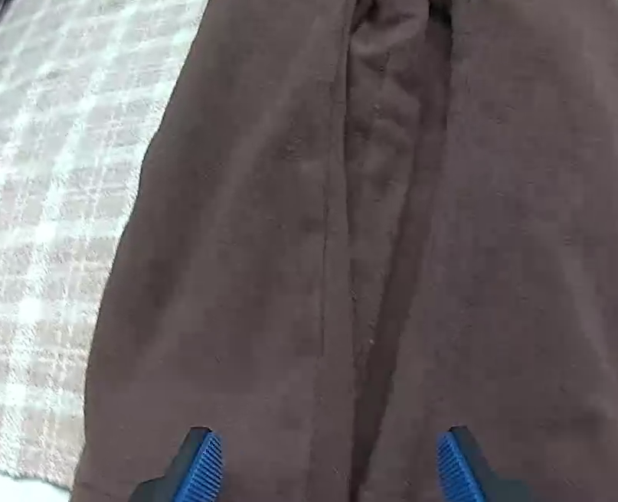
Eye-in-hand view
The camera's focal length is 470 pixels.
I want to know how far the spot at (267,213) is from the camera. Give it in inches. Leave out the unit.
6.5

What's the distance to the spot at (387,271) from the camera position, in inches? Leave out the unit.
6.2

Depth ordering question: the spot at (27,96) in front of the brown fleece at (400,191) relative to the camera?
No.

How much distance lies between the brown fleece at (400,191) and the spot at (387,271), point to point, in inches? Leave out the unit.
1.2

